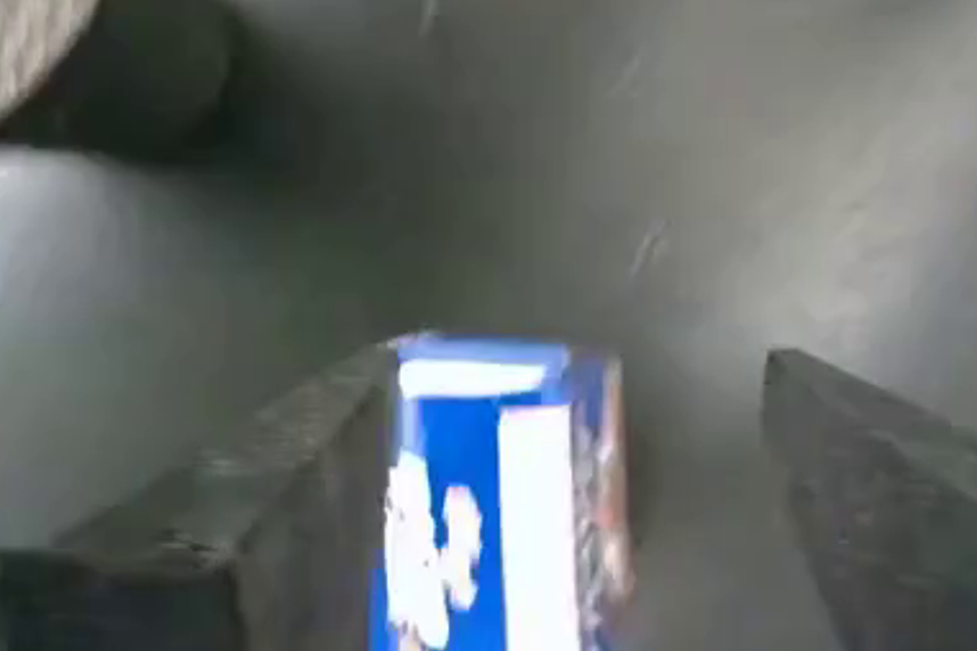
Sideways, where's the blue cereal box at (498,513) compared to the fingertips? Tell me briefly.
Probably 1.2 centimeters to the left.
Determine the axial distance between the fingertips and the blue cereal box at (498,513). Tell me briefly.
Roughly 2.6 centimeters ahead of the tips.
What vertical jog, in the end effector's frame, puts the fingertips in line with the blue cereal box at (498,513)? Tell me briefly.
A correction of 4.2 centimeters down.
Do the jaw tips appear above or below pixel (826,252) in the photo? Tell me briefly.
In the photo, the jaw tips are below pixel (826,252).
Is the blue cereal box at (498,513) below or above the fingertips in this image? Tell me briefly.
In the image, the blue cereal box at (498,513) is below the fingertips.
